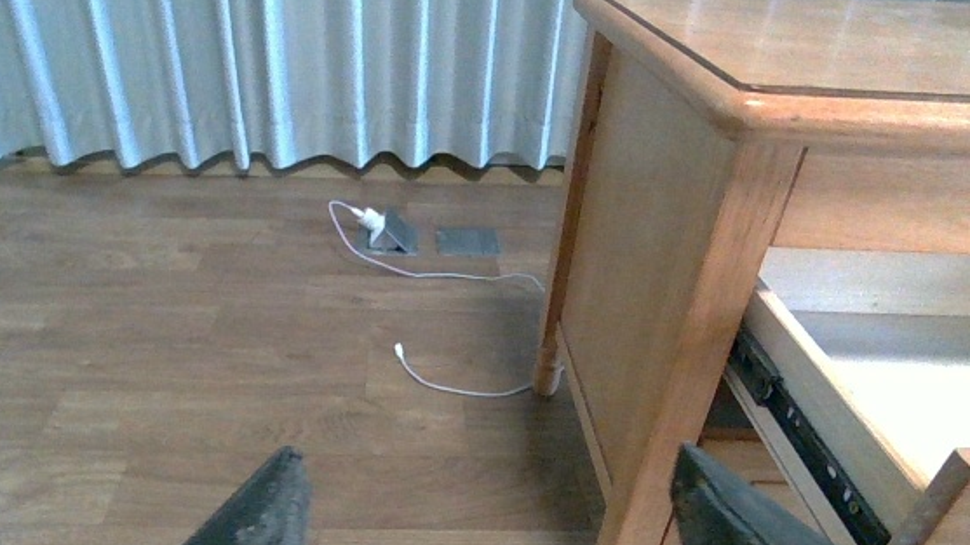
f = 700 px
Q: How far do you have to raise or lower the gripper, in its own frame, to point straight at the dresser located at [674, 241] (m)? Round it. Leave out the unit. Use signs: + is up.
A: -0.11
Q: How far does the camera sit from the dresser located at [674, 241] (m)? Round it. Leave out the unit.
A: 0.48
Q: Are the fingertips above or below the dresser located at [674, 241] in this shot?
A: below
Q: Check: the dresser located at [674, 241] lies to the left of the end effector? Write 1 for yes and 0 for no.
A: 0
